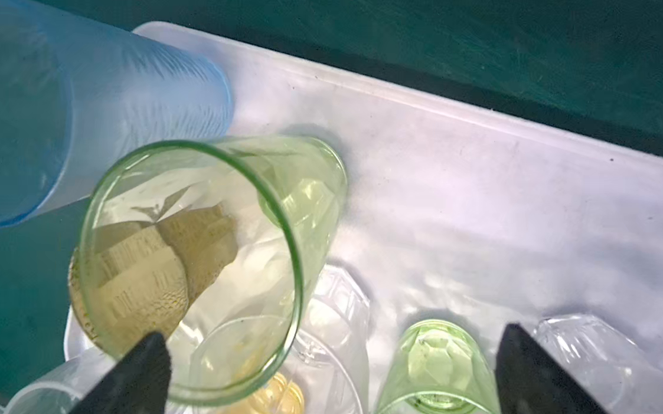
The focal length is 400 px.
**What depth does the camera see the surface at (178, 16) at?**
263 millimetres

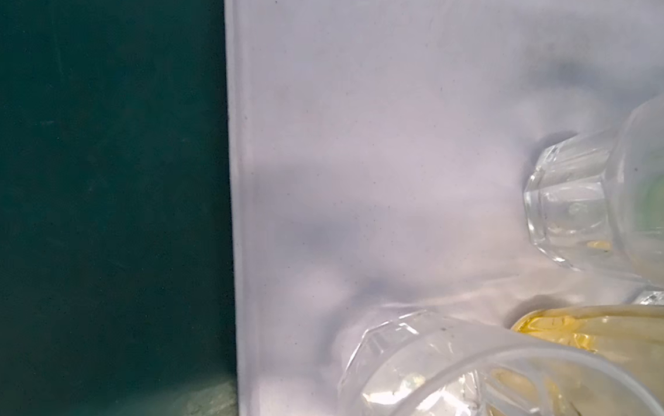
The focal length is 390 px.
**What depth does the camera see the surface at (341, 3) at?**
183 millimetres

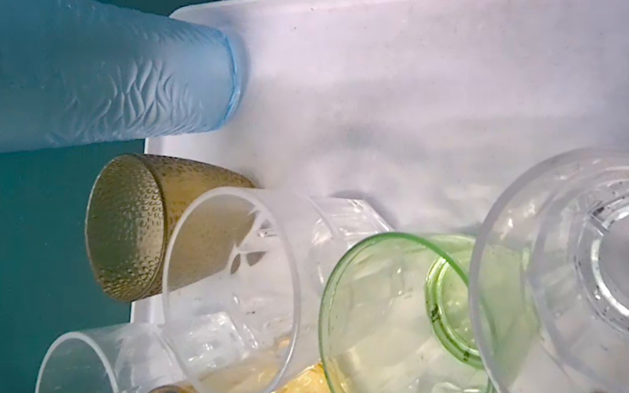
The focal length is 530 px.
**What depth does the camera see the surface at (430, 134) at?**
269 millimetres

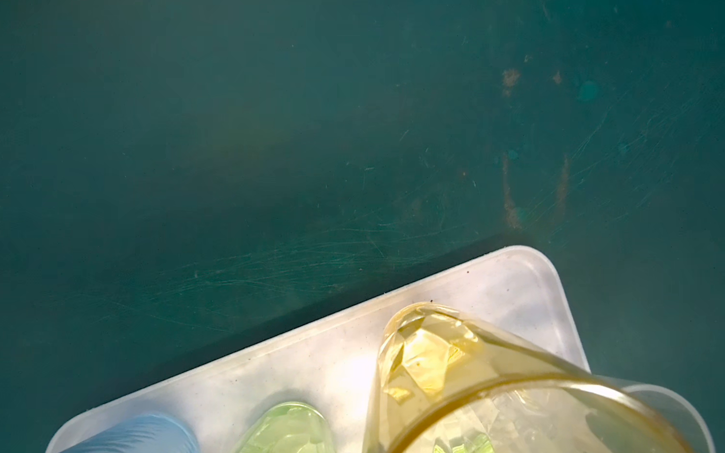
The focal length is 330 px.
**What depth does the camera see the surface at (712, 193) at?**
290 millimetres

